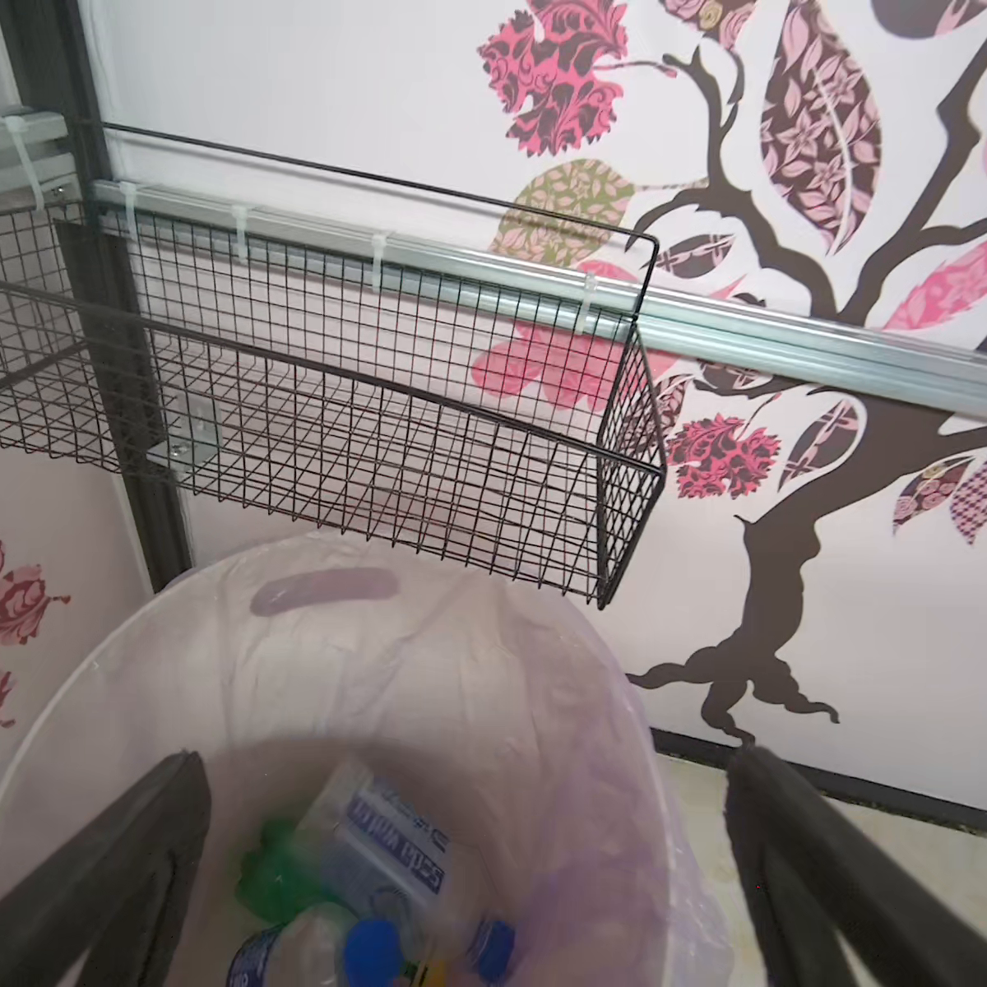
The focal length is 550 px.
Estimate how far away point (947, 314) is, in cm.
35.4
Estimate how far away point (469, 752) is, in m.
0.40
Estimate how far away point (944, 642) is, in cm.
51.2
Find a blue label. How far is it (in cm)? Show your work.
Location: (373, 824)
Edge pixels: (349, 804), (442, 882)
Size in the image = √((442 − 349)² + (882 − 804)²) = 121 px
Real size ≈ 8.1 cm
Depth = focal length × real size ÷ size in the image = 550 × 8.1 ÷ 121 = 36.8 cm
